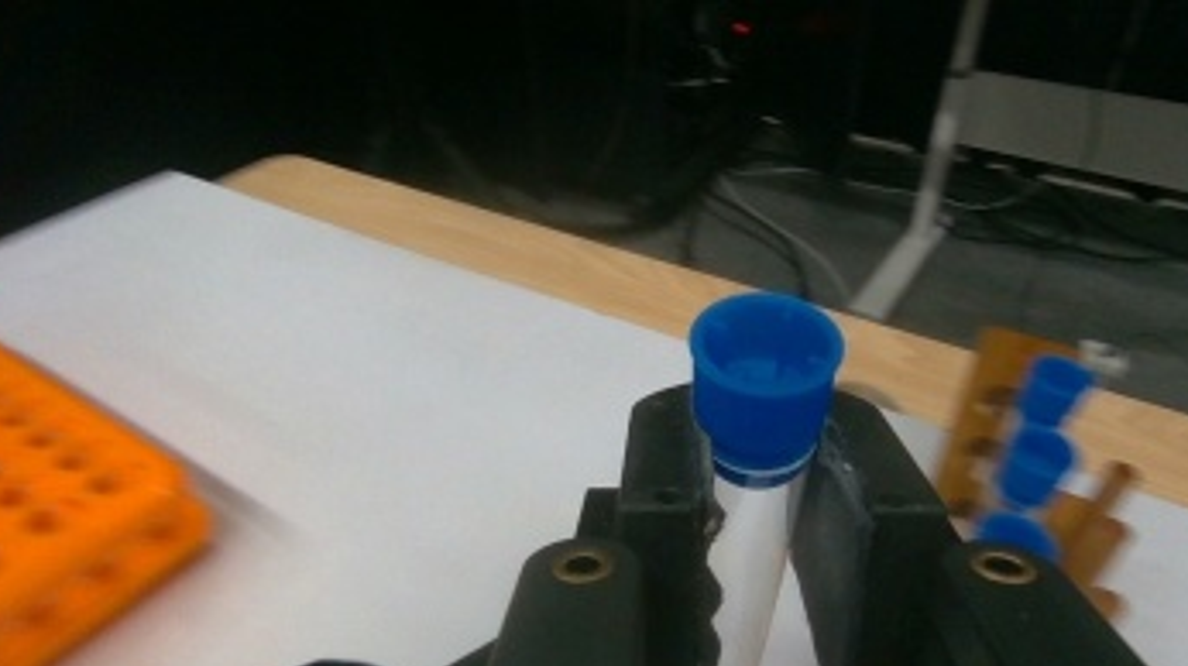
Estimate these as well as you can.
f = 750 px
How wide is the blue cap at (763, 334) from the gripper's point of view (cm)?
1.3 cm
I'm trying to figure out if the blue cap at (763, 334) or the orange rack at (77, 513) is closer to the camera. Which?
The blue cap, it seems.
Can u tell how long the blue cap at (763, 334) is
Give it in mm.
19 mm, roughly.
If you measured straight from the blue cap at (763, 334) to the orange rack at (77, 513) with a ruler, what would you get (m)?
Looks like 0.297 m.
